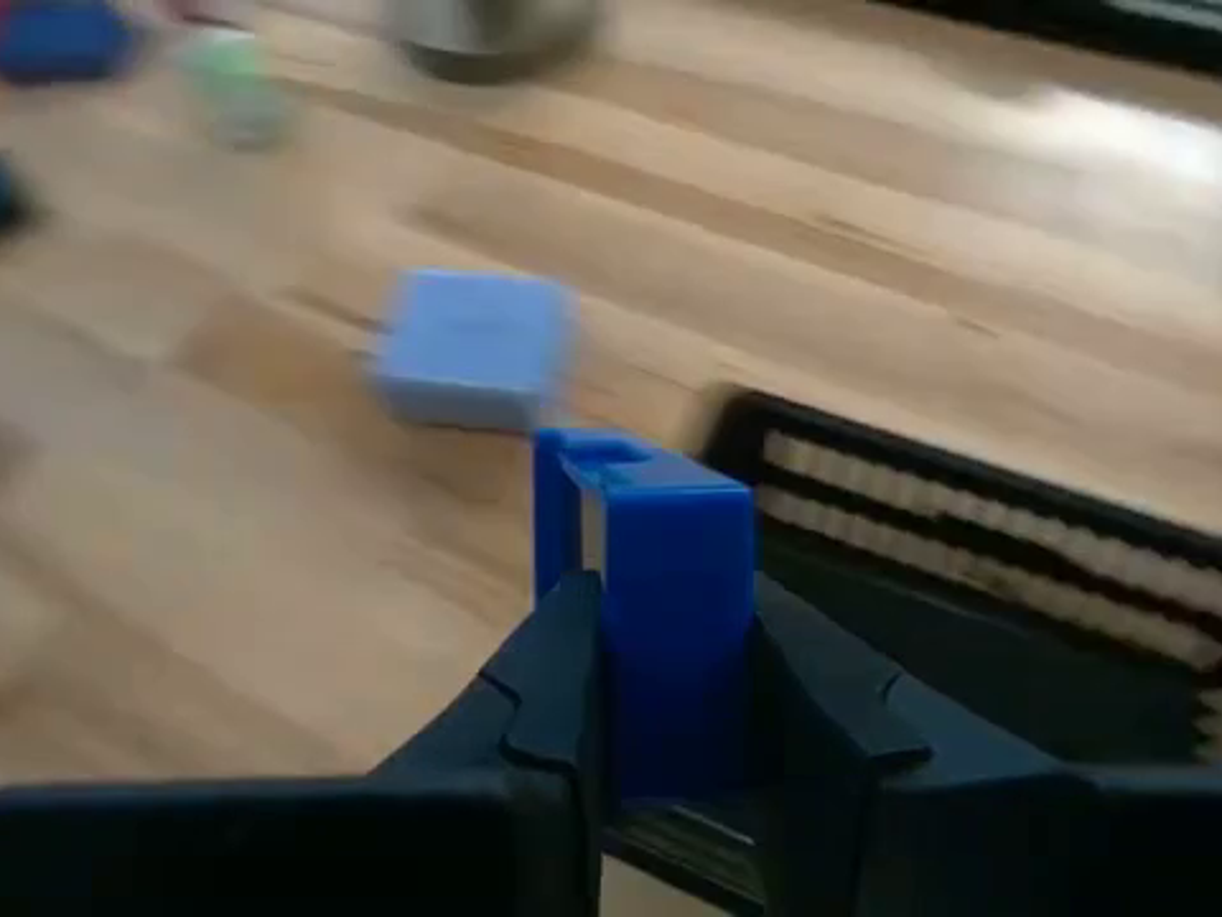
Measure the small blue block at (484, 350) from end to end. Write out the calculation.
Real span ~ 5.7 cm
Edge pixels: (385, 340), (562, 358)
Apparent span = sqrt((562 - 385)**2 + (358 - 340)**2) = 178 px
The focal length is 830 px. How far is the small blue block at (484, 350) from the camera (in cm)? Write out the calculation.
Depth = focal length * real span / apparent span = 830 * 5.7 / 178 = 26.6 cm
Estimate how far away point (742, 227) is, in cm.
30.0
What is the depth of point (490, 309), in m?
0.262
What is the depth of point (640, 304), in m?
0.289
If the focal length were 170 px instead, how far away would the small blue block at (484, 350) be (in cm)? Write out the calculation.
Depth = focal length * real span / apparent span = 170 * 5.7 / 178 = 5.4 cm
